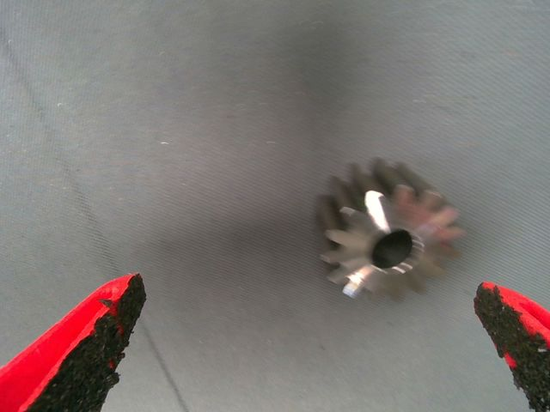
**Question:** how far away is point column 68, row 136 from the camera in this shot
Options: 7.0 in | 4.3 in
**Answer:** 4.3 in

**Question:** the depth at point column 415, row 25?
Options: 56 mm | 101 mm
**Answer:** 101 mm

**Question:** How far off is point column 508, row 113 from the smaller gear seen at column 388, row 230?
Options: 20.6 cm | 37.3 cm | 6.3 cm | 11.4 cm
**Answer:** 6.3 cm

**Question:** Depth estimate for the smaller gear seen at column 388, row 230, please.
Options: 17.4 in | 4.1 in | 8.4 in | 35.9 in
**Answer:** 4.1 in

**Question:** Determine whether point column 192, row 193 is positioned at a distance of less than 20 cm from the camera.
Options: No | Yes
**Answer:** Yes

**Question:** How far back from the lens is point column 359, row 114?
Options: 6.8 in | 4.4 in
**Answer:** 4.4 in

